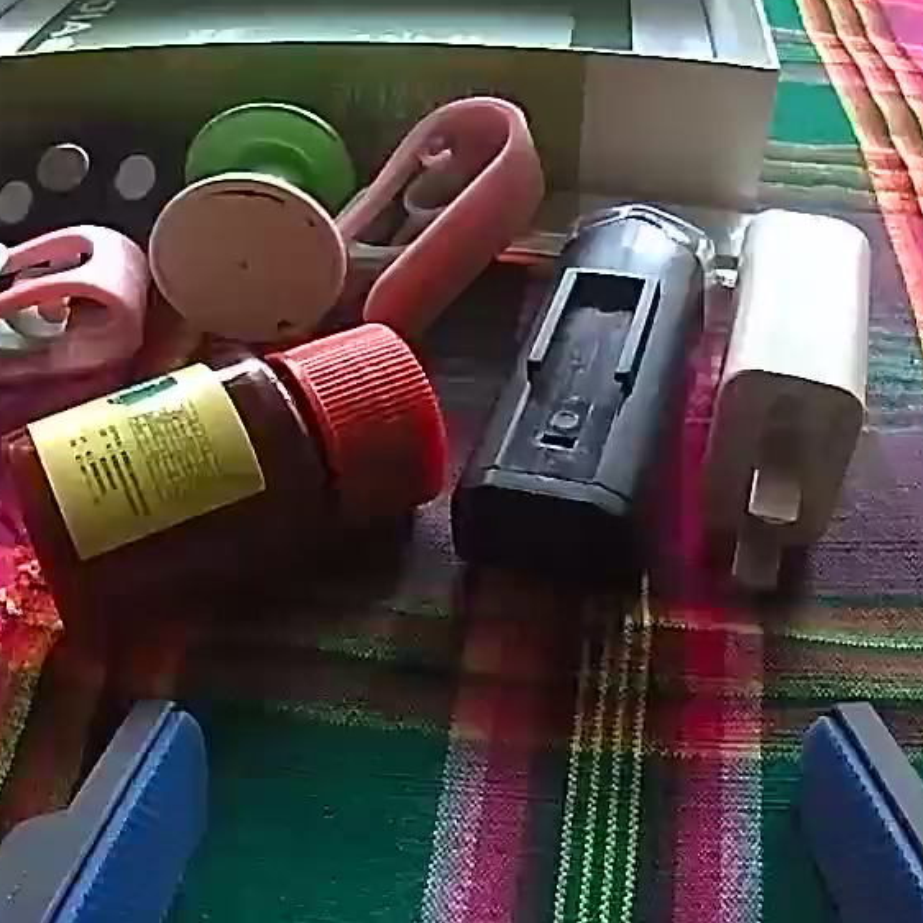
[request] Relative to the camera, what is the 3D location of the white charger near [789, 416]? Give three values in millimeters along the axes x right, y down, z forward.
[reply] 38, -6, 128
